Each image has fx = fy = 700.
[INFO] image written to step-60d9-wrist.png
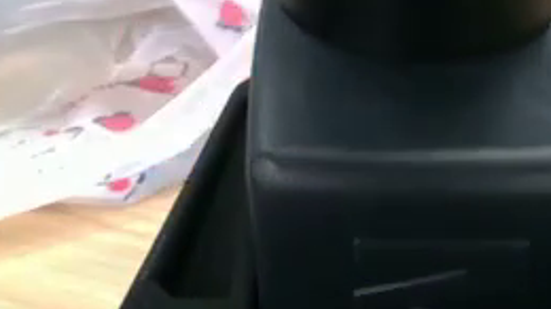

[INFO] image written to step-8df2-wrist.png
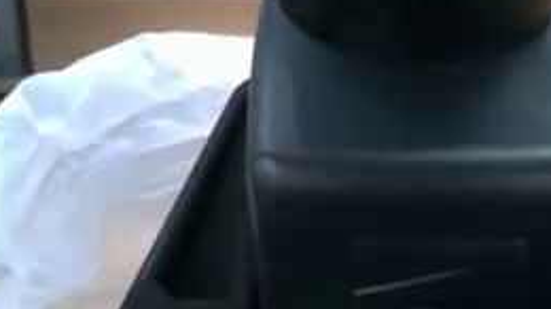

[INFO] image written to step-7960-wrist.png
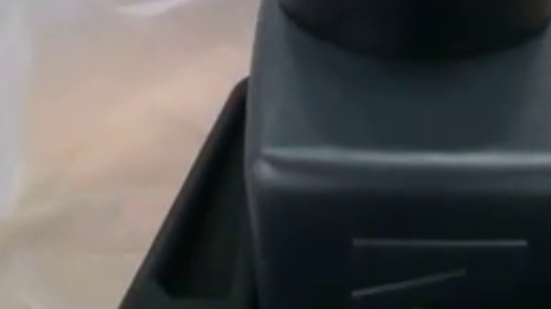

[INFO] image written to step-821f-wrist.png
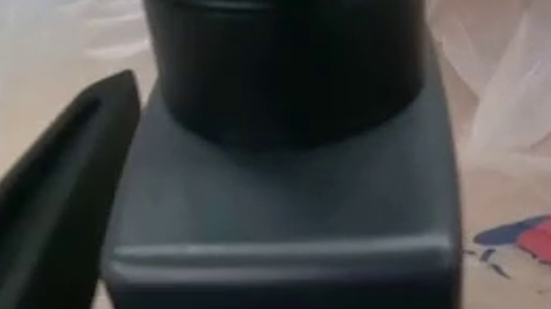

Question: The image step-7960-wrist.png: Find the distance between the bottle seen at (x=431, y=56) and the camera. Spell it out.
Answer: seven centimetres

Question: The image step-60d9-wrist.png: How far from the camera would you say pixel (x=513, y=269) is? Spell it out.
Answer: seven centimetres

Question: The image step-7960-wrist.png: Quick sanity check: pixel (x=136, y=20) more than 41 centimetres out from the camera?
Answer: no

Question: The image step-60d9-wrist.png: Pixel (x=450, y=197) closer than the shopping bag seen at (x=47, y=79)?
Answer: yes

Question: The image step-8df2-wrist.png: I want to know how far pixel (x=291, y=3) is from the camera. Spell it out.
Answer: seven centimetres

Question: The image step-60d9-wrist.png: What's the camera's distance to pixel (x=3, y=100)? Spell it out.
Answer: sixty-three centimetres

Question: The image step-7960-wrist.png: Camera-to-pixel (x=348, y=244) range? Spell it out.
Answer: six centimetres

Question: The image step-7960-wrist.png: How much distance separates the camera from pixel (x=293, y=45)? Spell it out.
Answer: seven centimetres

